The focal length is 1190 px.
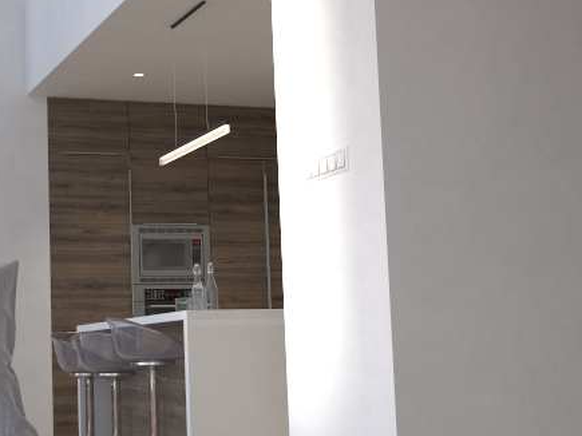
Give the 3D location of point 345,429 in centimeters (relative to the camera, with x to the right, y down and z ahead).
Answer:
(18, 69, 391)

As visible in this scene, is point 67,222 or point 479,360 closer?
point 479,360

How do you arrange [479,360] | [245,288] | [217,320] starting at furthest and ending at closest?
[245,288] > [217,320] > [479,360]

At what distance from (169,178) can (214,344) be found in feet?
11.2

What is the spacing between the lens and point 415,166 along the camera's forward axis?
377cm

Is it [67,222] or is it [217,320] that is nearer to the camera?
[217,320]

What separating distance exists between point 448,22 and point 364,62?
1.01 ft

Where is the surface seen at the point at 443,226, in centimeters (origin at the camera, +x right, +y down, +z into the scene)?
(47, 3, 378)

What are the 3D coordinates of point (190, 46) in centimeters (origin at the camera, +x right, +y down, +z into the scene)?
(-60, -103, 710)

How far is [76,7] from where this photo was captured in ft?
22.9

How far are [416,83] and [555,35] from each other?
1.89 ft

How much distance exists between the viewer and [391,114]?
148 inches

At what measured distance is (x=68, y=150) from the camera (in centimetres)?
825

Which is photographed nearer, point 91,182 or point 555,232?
point 555,232

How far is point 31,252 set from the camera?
8035 mm

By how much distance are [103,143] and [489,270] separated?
196 inches

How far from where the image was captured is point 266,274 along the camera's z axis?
879cm

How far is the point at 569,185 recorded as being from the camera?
4015 mm

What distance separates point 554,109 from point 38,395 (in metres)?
4.94

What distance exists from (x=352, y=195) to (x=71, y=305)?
461cm

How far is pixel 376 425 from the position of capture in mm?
3732

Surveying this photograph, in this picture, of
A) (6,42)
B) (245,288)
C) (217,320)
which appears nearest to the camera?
(217,320)

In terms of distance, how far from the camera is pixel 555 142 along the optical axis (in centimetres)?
401
